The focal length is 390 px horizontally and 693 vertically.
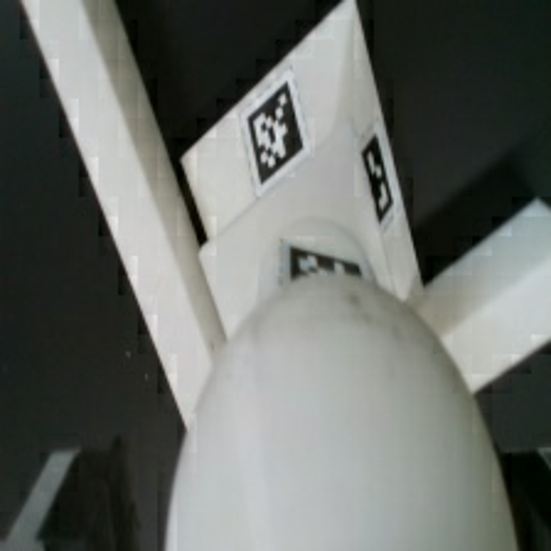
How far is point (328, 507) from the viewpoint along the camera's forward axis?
0.05m

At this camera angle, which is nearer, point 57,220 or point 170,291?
point 170,291

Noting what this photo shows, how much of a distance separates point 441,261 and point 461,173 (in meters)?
0.03

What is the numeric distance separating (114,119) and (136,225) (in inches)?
0.97

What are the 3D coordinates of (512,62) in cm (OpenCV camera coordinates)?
(10.3, -5.2, 17.3)

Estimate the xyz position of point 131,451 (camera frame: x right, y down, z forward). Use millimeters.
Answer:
(-83, 57, 220)

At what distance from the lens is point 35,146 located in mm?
187

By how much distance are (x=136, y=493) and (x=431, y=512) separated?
210 mm

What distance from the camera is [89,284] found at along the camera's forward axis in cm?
20.1

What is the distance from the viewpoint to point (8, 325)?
20.7cm

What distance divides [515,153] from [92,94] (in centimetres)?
18.4

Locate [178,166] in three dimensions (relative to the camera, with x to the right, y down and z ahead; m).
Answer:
(-0.049, -0.028, 0.187)

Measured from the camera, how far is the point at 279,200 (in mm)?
125

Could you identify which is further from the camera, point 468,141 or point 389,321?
point 468,141

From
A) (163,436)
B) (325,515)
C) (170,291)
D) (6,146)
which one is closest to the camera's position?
(325,515)

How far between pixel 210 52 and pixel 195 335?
72 millimetres

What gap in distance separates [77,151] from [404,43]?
155mm

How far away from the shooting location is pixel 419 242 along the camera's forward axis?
19.0cm

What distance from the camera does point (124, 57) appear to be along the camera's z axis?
17.1cm

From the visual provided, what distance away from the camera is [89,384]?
0.697 ft

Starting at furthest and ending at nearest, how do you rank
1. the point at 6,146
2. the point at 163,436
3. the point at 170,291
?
the point at 163,436 > the point at 6,146 > the point at 170,291

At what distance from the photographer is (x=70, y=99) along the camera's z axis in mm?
151

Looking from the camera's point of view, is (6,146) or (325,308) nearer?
(325,308)
